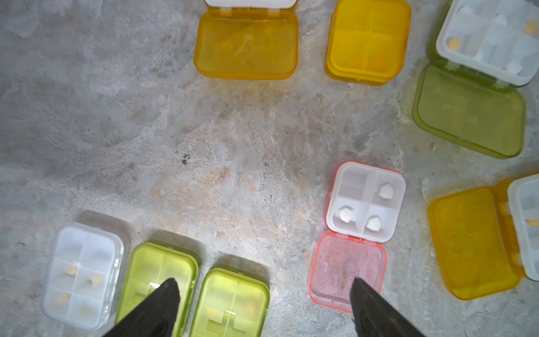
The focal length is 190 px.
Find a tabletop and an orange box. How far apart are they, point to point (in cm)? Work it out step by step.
Tabletop: at (204, 146), depth ≈ 21.0 cm
Orange box: at (246, 44), depth ≈ 19.9 cm
Gap across the image ≈ 11.0 cm
Depth gap = 21.0 − 19.9 = 1.1 cm
Straight-line distance = √(gap across the image² + depth gap²) = √(11.0² + 1.1²) = 11.1 cm
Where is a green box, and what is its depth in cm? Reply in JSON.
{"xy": [469, 111], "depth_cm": 19.2}
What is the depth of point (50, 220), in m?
0.217
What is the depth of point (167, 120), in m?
0.211
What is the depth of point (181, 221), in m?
0.211
